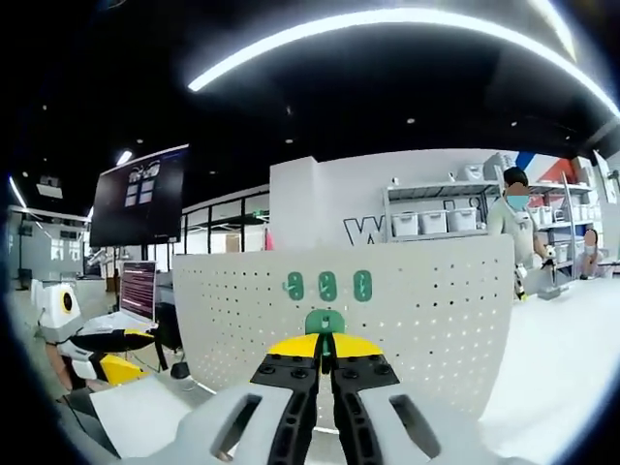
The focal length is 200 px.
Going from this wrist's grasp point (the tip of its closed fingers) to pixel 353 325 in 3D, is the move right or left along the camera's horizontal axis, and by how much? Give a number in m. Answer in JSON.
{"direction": "right", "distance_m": 0.036}

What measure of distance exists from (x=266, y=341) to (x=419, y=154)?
3029 mm

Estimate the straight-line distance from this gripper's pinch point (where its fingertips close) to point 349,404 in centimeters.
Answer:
7.6

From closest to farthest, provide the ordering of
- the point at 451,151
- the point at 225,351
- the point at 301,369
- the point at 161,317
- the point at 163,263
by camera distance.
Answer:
the point at 301,369, the point at 225,351, the point at 161,317, the point at 451,151, the point at 163,263

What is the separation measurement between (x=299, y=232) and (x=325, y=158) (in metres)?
1.269

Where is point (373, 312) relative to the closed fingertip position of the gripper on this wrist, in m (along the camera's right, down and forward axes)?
(0.064, 0.050, 0.143)

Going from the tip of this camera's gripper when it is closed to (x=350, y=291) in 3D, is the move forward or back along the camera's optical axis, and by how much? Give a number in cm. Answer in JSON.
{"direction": "forward", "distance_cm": 15.6}

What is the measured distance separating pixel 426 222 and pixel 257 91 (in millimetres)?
2348

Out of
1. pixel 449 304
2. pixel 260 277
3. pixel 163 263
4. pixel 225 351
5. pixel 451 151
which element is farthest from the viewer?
pixel 163 263

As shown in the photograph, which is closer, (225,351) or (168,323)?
(225,351)

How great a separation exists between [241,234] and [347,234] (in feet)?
7.705

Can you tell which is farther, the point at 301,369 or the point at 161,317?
the point at 161,317

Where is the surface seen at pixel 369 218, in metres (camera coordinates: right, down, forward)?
(0.666, -0.269, 2.724)

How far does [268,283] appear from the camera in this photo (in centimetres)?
32.6

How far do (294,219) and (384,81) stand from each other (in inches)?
84.04

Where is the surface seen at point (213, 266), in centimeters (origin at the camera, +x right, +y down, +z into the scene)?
(-21.5, 5.8, 37.2)

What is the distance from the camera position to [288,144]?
278.9cm

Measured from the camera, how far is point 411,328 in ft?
0.826

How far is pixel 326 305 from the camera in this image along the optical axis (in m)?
0.293

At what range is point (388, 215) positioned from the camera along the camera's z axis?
6.682ft

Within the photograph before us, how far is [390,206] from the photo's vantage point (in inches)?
103.36

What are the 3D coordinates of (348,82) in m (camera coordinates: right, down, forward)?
(0.292, -1.633, 1.688)

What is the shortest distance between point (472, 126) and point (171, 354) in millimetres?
4621

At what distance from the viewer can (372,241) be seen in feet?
8.791

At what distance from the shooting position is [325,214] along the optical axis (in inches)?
115.60

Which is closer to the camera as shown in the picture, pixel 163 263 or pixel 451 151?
pixel 451 151

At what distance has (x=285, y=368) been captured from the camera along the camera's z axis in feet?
0.220
